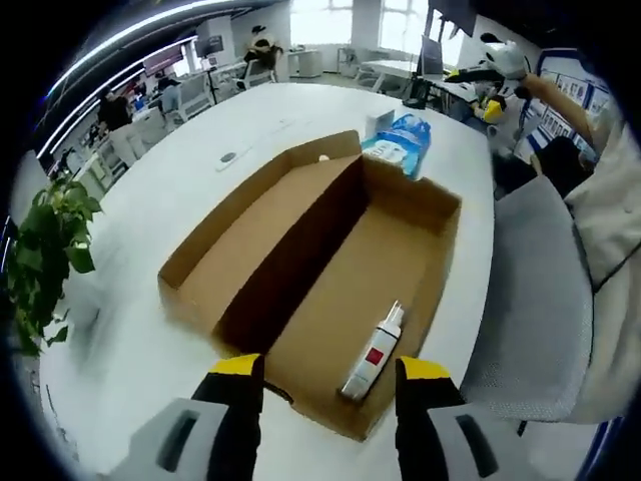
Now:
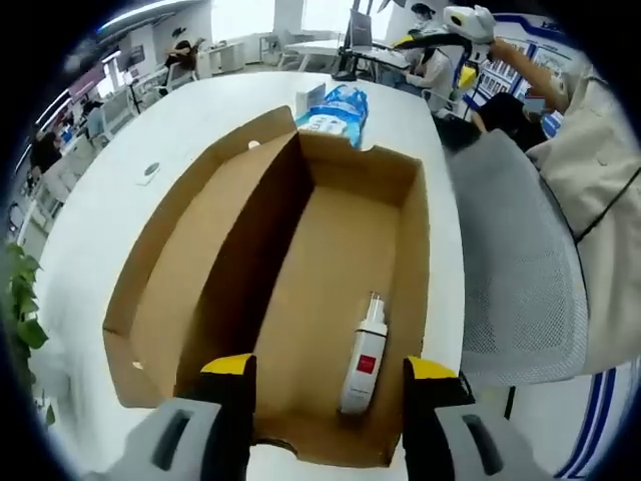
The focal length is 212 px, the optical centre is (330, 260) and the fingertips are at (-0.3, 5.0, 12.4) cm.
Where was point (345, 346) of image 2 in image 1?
[362, 340]
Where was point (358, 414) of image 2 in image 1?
[356, 397]
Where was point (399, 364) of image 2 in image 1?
[394, 362]
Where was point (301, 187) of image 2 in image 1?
[357, 203]
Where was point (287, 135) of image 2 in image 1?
[352, 157]
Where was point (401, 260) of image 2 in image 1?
[426, 278]
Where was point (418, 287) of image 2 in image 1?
[430, 305]
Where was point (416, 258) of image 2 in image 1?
[436, 280]
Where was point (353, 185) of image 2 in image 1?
[400, 210]
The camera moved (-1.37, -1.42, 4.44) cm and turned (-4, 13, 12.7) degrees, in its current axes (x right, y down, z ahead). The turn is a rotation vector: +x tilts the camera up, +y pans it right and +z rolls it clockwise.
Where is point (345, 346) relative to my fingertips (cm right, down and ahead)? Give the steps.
Same point in image 1: (362, 340)
Lens distortion: small
Without the rotation = (362, 340) rotated by (4, -13, -12.7) degrees = (328, 319)
Disparity in y = 319 - 346 = -27 px
Pixels from centre = 319 - 260 = 59 px
Depth = (focal length × move down - pixels from centre × move ahead) / disparity = (212 × (-1.42) - 59 × 4.44) / (-27) = (-301.04 - 261.96) / (-27) = -563 / (-27) = 20.9 cm
Right of the camera ≈ 1.6 cm
Down from the camera ≈ 8.9 cm
Offset = (right, down, depth) - fingertips = (1.6, 8.9, 20.9) - (-0.3, 5.0, 12.4) = (1.9, 3.9, 8.5) cm
Between the fingers? no
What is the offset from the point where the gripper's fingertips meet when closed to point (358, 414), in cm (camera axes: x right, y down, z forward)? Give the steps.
Same point in image 1: (356, 397)
Lens distortion: too large to triangulate
Estimated depth ≈ 15.0 cm
Right of the camera ≈ 2.4 cm
Down from the camera ≈ 13.6 cm
Offset = (right, down, depth) - fingertips = (2.4, 13.6, 15.0) - (-0.3, 5.0, 12.4) = (2.7, 8.6, 2.6) cm
Between the fingers? no
